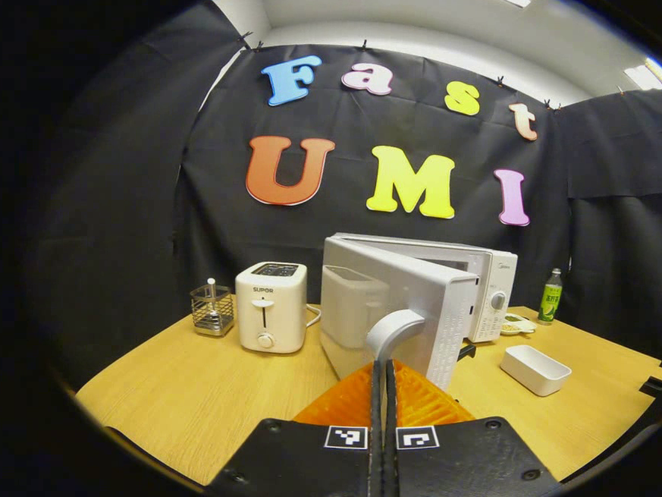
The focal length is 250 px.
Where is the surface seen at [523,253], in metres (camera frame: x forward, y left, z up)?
(0.772, -0.787, -0.017)

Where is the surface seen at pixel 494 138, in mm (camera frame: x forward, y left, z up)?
(767, -664, 562)

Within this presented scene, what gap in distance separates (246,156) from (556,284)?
43.12 inches

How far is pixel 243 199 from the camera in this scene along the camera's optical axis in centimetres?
76.1

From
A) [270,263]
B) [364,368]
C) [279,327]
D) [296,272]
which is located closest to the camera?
[364,368]

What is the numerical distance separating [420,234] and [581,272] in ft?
2.817

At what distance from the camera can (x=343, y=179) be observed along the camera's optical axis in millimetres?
792

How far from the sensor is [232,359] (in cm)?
35.4

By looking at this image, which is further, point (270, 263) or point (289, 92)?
point (289, 92)

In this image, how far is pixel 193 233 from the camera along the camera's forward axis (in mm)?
750

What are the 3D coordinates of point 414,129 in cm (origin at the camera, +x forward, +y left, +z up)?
(79.6, -29.2, 53.1)

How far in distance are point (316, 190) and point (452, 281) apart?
71.2 centimetres

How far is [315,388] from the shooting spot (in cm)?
29.8

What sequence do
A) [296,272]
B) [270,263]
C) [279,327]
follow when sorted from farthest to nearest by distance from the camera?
[270,263], [296,272], [279,327]

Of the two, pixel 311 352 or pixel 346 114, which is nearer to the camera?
pixel 311 352

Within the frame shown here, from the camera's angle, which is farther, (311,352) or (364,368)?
(311,352)

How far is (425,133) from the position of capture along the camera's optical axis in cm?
79.7

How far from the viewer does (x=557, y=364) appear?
23.0 cm

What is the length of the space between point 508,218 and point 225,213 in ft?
3.439

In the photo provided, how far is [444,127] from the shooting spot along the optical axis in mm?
792

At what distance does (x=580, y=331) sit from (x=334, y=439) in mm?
843

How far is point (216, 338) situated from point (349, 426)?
1.449ft

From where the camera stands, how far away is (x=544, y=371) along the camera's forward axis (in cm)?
24.8
